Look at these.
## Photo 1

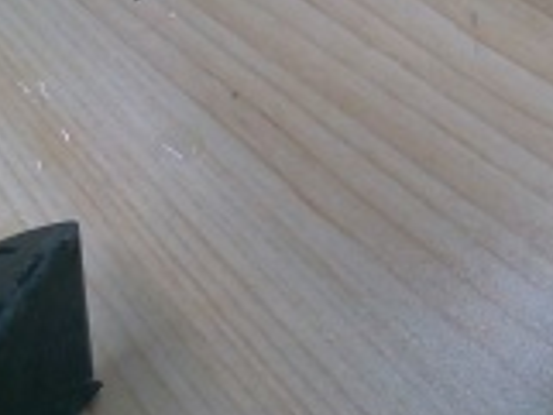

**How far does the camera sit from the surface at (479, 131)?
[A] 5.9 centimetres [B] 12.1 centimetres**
B

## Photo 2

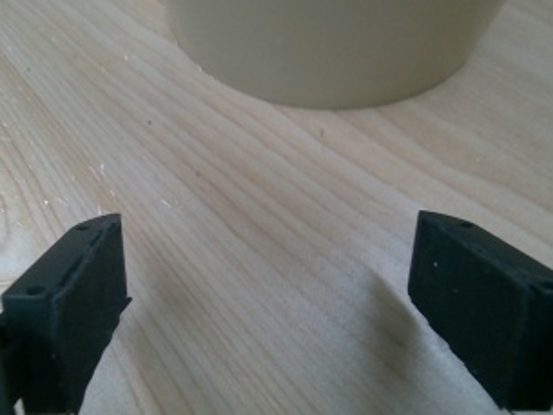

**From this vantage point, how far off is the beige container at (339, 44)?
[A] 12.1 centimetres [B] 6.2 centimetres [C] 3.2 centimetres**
A

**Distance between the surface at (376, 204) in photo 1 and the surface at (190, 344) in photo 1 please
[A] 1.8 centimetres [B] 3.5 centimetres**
B

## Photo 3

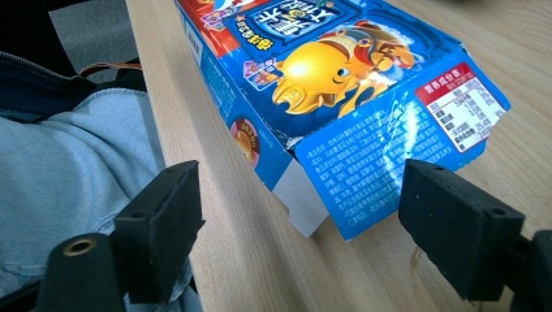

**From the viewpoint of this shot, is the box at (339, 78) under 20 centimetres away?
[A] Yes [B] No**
A

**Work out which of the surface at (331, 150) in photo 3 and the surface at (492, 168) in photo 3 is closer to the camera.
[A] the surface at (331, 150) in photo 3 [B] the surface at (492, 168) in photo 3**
A

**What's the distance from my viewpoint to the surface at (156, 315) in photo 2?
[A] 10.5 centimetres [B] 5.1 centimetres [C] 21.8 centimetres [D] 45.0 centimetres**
A

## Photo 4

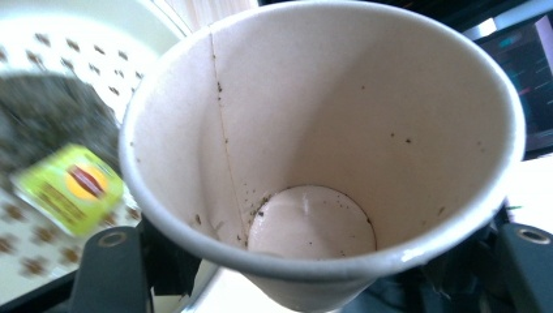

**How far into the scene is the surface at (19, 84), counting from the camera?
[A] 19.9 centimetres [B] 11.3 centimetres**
B

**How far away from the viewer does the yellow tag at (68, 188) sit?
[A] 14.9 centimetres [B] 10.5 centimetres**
B

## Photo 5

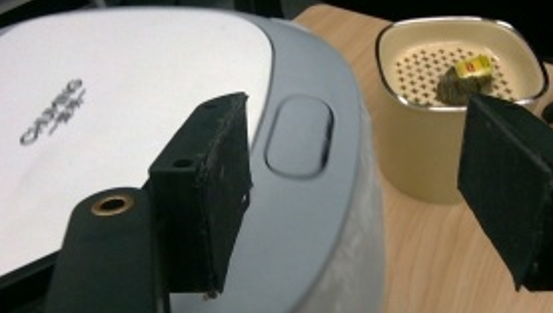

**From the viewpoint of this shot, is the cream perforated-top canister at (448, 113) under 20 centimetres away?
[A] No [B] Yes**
A

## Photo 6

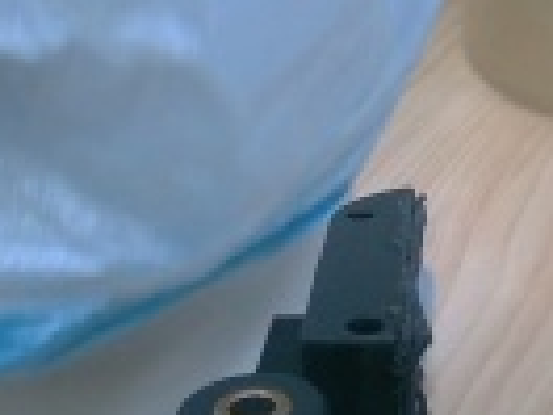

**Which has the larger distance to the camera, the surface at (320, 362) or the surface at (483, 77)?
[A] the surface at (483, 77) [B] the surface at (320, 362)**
A

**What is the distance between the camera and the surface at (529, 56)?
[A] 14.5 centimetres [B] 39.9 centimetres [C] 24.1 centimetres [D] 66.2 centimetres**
B

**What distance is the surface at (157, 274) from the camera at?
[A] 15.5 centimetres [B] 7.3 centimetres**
A

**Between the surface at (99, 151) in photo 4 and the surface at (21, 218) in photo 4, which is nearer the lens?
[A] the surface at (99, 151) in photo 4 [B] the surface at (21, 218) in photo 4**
B

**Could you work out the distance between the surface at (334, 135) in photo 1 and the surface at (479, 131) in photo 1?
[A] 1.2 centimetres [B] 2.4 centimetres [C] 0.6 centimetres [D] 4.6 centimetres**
B

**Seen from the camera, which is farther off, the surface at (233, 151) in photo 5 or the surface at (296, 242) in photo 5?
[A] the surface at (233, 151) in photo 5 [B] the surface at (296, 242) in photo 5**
B

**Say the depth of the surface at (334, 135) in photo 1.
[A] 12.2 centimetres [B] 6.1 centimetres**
A

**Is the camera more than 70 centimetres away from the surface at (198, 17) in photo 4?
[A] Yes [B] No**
B

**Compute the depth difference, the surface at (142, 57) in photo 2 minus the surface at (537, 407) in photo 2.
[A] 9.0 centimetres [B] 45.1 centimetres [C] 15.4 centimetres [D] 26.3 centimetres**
A

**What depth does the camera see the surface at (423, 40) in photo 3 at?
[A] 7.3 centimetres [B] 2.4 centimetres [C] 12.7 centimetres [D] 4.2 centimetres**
C

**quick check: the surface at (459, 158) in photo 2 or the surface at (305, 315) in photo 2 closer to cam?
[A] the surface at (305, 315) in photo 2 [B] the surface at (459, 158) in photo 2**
A

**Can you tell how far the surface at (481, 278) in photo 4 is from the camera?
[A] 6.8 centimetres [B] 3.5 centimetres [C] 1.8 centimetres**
A

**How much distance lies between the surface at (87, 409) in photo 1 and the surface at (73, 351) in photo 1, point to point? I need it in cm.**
1.8 centimetres

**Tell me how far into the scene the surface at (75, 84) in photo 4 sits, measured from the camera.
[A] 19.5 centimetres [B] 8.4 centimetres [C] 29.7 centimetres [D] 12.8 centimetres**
D

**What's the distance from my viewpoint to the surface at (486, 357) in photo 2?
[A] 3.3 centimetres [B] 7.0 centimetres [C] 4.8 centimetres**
B

